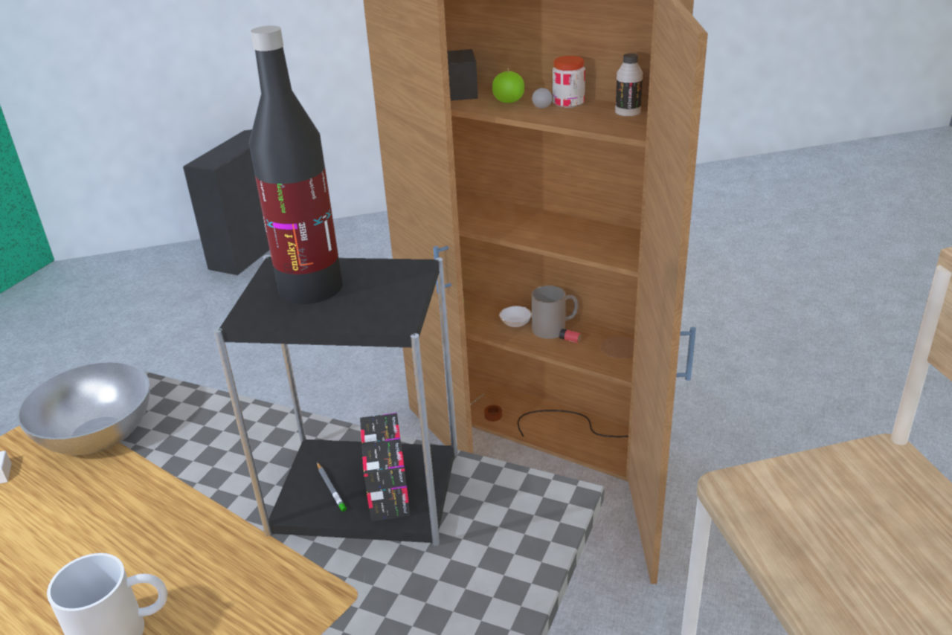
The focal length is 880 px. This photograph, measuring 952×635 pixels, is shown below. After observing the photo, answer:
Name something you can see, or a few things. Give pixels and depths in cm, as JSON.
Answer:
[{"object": "mug", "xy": [94, 586], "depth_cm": 102.9}, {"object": "pencil", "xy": [332, 488], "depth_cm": 117.9}]

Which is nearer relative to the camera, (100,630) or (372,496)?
(100,630)

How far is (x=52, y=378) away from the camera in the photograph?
134.6cm

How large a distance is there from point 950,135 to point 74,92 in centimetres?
365.5

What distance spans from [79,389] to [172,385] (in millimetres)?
139

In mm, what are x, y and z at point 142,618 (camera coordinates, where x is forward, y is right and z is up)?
(1031, -391, -352)

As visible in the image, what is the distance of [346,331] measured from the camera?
3.148 ft

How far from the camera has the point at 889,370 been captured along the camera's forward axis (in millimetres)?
2536

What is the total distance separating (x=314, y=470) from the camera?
1221 millimetres

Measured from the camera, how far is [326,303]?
101.3 centimetres

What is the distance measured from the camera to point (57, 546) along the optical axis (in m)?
1.145

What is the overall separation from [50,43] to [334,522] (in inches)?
99.22

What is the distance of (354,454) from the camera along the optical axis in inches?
49.01

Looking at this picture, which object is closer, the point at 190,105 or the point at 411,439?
the point at 411,439

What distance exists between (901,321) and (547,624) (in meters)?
2.154

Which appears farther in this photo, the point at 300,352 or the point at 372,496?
the point at 300,352

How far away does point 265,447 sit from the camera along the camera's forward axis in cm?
129.3

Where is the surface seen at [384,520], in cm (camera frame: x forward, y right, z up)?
(113.4, -11.7, -26.2)
